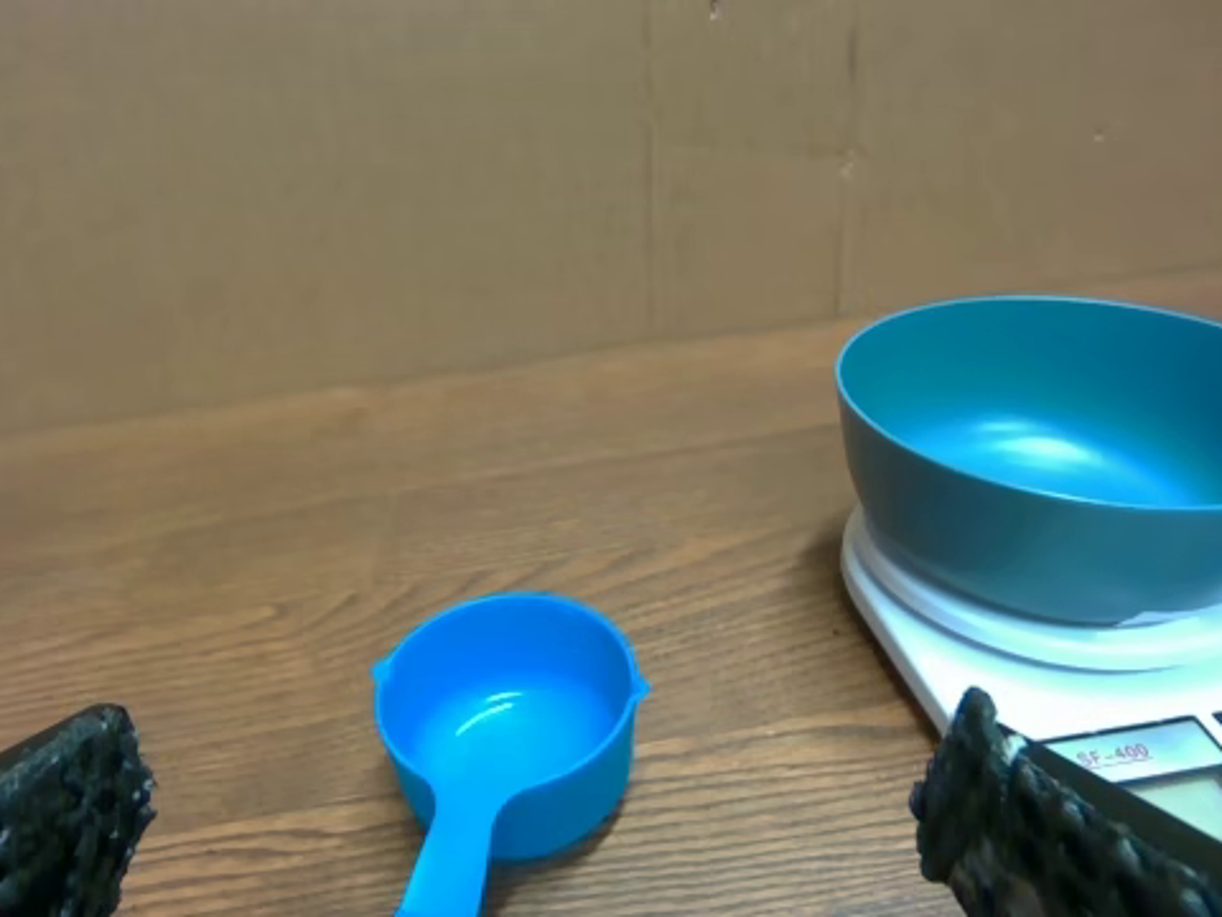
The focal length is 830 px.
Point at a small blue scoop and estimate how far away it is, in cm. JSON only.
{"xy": [510, 686], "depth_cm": 31.7}
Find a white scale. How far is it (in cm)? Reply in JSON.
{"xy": [1200, 701], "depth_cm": 27.0}
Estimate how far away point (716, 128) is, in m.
0.56
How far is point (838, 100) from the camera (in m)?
0.57
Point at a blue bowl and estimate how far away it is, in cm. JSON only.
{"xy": [1103, 449], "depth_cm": 35.6}
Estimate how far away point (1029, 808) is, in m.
0.08
